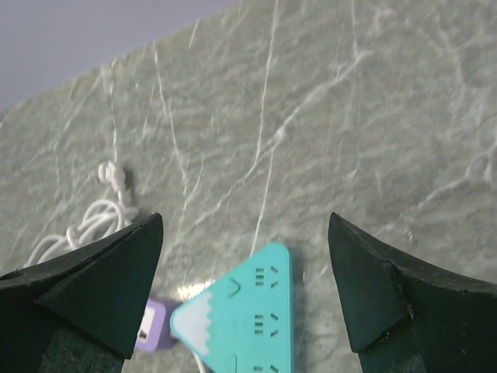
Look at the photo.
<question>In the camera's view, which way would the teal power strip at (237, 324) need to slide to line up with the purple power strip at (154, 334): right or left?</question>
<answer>left</answer>
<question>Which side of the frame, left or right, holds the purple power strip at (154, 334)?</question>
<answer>left</answer>
